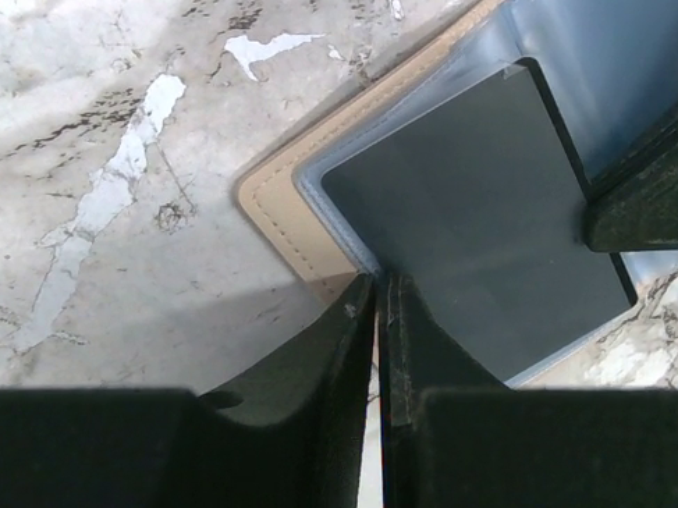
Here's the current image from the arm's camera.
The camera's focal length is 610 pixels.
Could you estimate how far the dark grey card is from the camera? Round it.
about 6 inches

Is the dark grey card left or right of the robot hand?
right

